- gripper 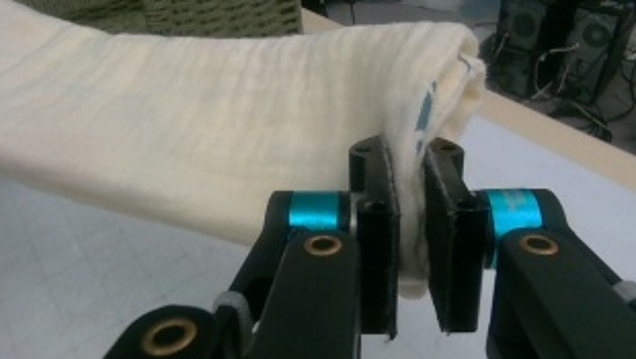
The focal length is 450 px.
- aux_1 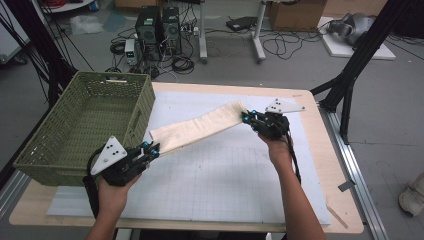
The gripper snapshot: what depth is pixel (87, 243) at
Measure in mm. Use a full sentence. Pixel (87, 243) is at a depth of 303mm.
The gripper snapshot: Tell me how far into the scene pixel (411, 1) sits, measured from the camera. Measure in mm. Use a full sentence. Pixel (411, 1) sits 2417mm from the camera.
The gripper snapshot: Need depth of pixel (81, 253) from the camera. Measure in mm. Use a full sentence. The depth at pixel (81, 253) is 297mm.
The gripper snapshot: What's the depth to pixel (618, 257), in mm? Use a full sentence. The z-distance from the camera to pixel (618, 257) is 261mm.
